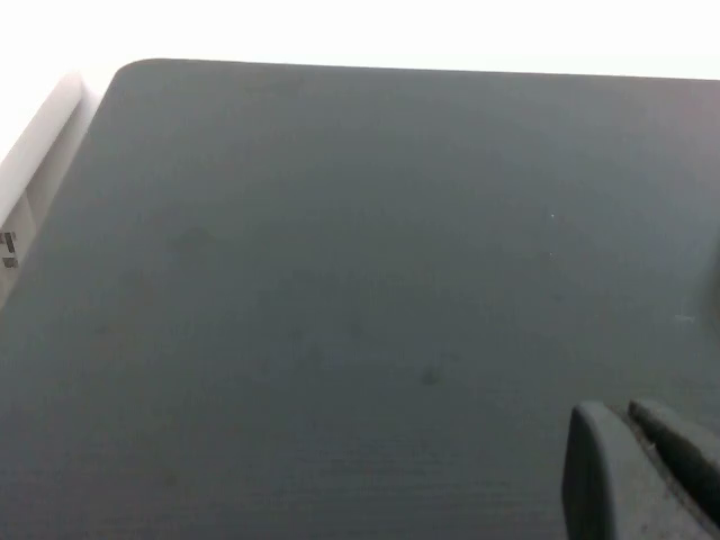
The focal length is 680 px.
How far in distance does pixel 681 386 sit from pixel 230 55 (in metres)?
0.411

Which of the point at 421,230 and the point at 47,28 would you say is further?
the point at 47,28

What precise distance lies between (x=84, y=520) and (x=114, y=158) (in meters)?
0.240

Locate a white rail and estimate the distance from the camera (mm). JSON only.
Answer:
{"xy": [34, 169], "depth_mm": 463}

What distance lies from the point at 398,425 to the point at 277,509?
2.38 inches

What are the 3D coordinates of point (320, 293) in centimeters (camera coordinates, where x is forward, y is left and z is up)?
(34.0, 1.8, -0.7)

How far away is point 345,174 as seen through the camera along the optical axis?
0.420 metres

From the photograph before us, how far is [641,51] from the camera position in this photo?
0.567 metres

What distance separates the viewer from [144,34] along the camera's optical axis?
1.742ft

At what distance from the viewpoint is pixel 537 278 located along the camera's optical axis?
0.357 metres

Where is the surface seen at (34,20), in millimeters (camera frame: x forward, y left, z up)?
(519, 244, 196)

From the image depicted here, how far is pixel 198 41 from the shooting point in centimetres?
53.7

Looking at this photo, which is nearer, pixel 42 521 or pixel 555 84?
pixel 42 521

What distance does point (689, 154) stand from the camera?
461mm

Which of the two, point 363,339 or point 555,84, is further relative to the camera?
point 555,84

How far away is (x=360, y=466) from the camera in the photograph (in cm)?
26.7

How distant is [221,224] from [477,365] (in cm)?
16.2

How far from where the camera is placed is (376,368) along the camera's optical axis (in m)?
0.305
